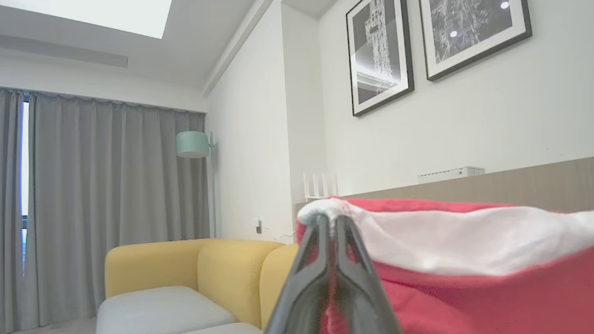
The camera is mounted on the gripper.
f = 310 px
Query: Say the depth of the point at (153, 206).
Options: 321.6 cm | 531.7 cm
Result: 321.6 cm
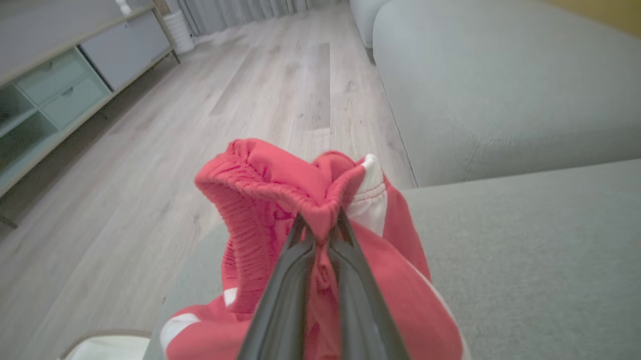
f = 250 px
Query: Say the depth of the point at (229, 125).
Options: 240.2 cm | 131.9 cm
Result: 131.9 cm
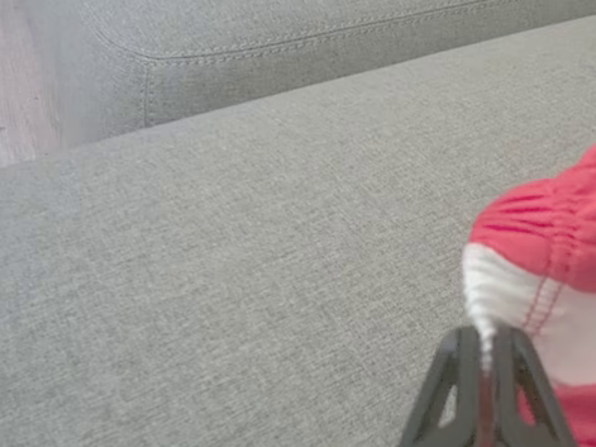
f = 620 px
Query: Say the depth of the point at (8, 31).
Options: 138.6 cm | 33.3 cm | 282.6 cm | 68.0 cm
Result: 138.6 cm
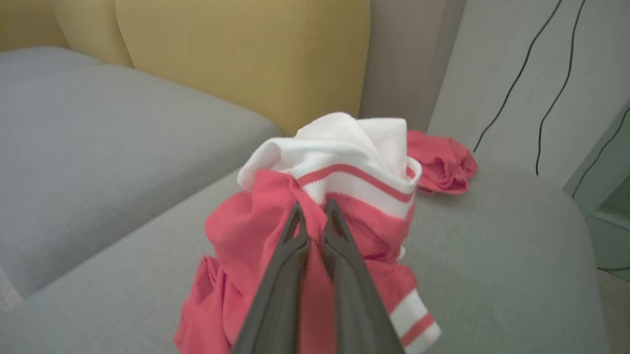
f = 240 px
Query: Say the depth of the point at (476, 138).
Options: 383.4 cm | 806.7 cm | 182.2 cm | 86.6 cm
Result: 86.6 cm
